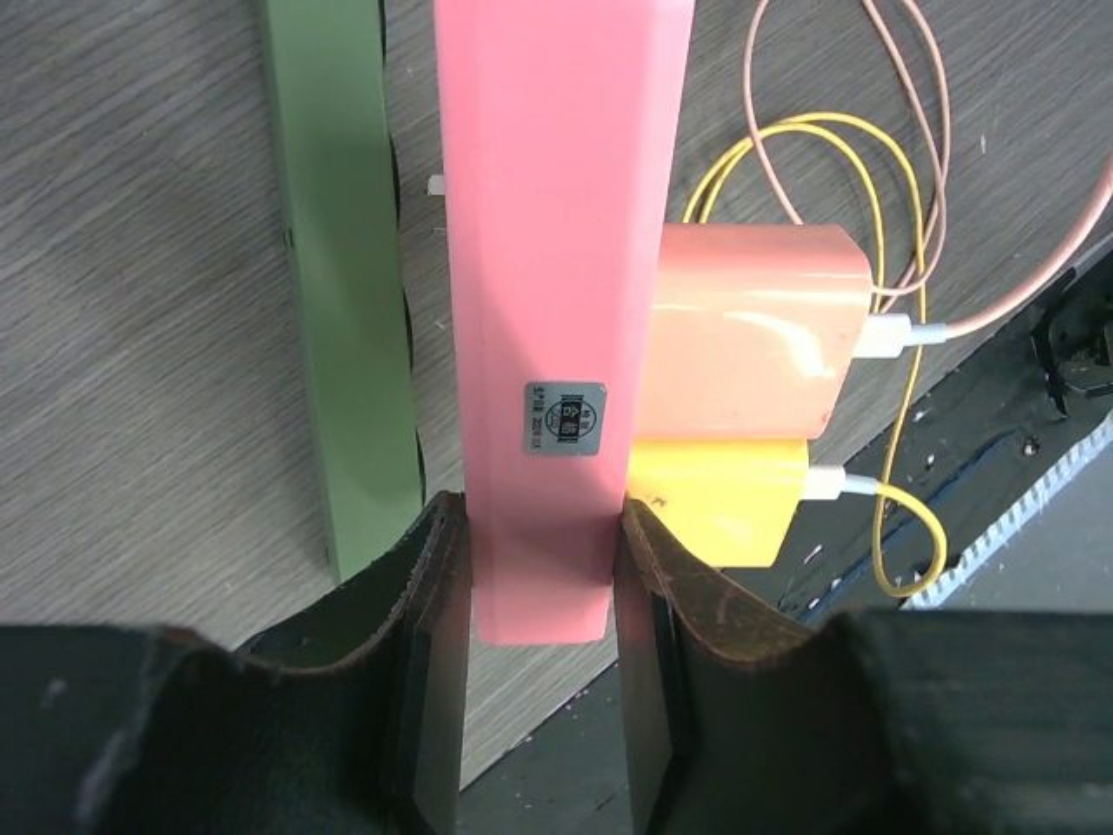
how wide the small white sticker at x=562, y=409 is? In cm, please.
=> approximately 1.3 centimetres
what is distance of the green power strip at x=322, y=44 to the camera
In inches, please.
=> approximately 6.9 inches
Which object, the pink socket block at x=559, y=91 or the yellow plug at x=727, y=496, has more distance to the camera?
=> the yellow plug
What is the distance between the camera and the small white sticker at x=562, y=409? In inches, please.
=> approximately 4.4 inches
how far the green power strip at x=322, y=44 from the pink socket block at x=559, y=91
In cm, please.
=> approximately 12.6 centimetres
